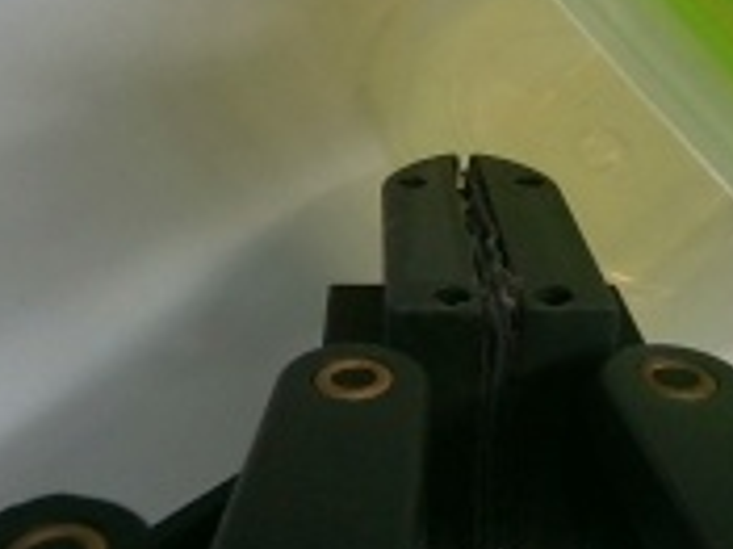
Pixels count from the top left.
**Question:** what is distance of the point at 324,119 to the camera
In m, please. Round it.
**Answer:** 0.13 m

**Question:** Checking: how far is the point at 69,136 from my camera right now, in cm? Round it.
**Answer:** 11 cm

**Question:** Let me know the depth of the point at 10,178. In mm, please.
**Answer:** 107 mm

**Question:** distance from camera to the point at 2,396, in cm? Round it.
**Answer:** 10 cm

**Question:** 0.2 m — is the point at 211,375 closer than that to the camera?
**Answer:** Yes

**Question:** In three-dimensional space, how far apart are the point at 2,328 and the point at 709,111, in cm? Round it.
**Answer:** 8 cm

